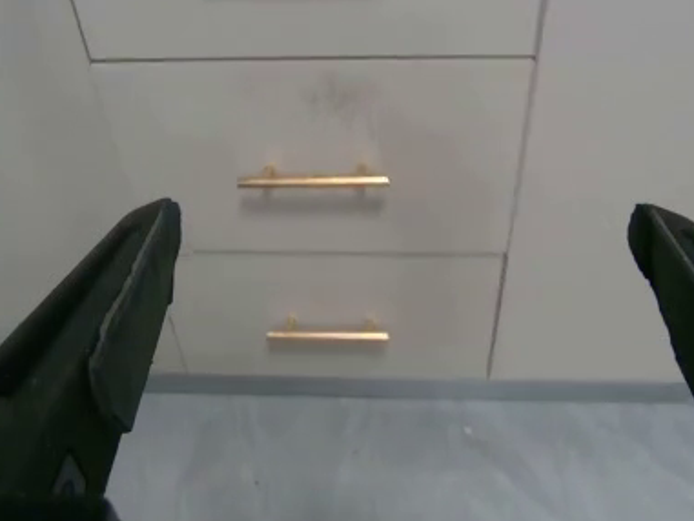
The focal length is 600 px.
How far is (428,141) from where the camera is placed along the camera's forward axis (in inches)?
21.23

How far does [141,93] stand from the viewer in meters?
0.54

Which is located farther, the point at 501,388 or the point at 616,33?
the point at 501,388

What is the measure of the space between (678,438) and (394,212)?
51.7 cm

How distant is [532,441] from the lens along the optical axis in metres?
0.79

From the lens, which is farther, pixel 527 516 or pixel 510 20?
pixel 527 516

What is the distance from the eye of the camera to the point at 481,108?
0.51m

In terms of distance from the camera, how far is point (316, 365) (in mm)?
755

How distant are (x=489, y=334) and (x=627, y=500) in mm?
275

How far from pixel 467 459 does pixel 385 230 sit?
1.173ft

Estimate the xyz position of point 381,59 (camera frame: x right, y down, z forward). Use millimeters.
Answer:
(29, -170, 496)

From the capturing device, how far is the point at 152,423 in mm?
862

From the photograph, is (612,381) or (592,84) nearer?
(592,84)

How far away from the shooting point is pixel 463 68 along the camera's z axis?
1.618ft

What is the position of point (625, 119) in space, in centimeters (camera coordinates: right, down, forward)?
(24.5, -12.4, 51.1)

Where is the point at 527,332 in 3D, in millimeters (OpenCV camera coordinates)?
(207, 82, 683)

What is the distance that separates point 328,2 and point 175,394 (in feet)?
2.07

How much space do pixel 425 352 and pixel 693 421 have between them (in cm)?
39.5

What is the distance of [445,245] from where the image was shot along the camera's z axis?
611 mm

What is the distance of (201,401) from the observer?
0.88 m

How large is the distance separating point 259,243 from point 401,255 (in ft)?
0.49
